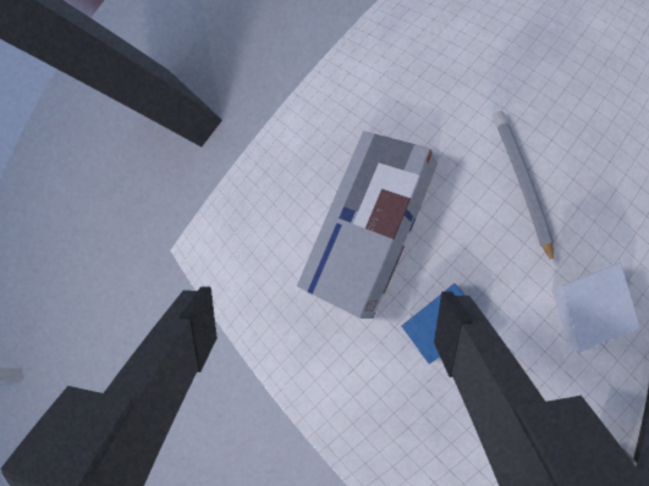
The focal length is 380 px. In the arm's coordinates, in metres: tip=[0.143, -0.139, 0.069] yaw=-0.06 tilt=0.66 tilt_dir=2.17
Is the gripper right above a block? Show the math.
Block: pixel (595, 308)
Going straight down, the gripper lands at: (405, 318)
Gap right in the image ≈ 0.130 m
Gap up in the image ≈ 0.001 m
Image right, in the arm's axes = (cos(yaw), sin(yaw)) = (cos(-0.06), sin(-0.06)) = (0.998, -0.060)
Image up, in the arm's axes = (-sin(yaw), cos(yaw)) = (0.060, 0.998)
Move = gap right · image right + gap up · image up = 0.130 · (0.998, -0.060) + 0.001 · (0.060, 0.998) = (0.130, -0.007) m
Target = tip + move = (0.143, -0.139) + (0.130, -0.007) = (0.273, -0.146) m
Length of the move = √(0.130² + (-0.007)²) = 0.130 m
Lined up (within 0.02 m)? 0.130 ≥ 0.02, so no
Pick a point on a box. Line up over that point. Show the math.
Box: pixel (368, 224)
Going straight down, the gripper lands at: (405, 318)
Gap right in the image ≈ -0.018 m
Gap up in the image ≈ 0.067 m
Image right, in the arm's axes = (cos(yaw), sin(yaw)) = (cos(-0.06), sin(-0.06)) = (0.998, -0.060)
Image up, in the arm's axes = (-sin(yaw), cos(yaw)) = (0.060, 0.998)
Move = gap right · image right + gap up · image up = -0.018 · (0.998, -0.060) + 0.067 · (0.060, 0.998) = (-0.014, 0.068) m
Target = tip + move = (0.143, -0.139) + (-0.014, 0.068) = (0.129, -0.071) m
Length of the move = √((-0.014)² + 0.068²) = 0.069 m
Lined up before the move (within 0.02 m)? 0.069 ≥ 0.02, so no
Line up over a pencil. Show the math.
Pencil: pixel (526, 184)
Going straight down, the gripper lands at: (405, 318)
Gap right in the image ≈ 0.096 m
Gap up in the image ≈ 0.091 m
Image right, in the arm's axes = (cos(yaw), sin(yaw)) = (cos(-0.06), sin(-0.06)) = (0.998, -0.060)
Image up, in the arm's axes = (-sin(yaw), cos(yaw)) = (0.060, 0.998)
Move = gap right · image right + gap up · image up = 0.096 · (0.998, -0.060) + 0.091 · (0.060, 0.998) = (0.101, 0.085) m
Target = tip + move = (0.143, -0.139) + (0.101, 0.085) = (0.244, -0.054) m
Length of the move = √(0.101² + 0.085²) = 0.132 m
Lined up before the move (within 0.02 m)? 0.132 ≥ 0.02, so no
